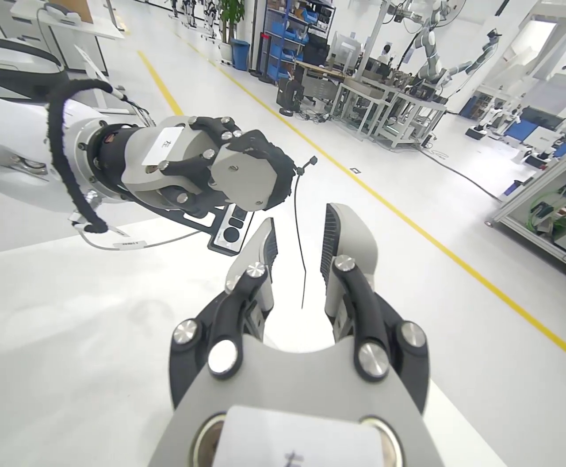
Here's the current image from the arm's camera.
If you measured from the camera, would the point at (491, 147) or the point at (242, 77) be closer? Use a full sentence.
Out of the point at (491, 147) and the point at (242, 77), closest to the camera is the point at (242, 77).
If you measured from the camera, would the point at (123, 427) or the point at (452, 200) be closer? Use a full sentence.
Out of the point at (123, 427) and the point at (452, 200), closest to the camera is the point at (123, 427).
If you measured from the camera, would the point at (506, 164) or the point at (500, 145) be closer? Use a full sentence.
Out of the point at (506, 164) and the point at (500, 145), closest to the camera is the point at (506, 164).
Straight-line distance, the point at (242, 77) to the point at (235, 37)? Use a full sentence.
The vector from the point at (242, 77) to the point at (235, 37) has a length of 109 cm.
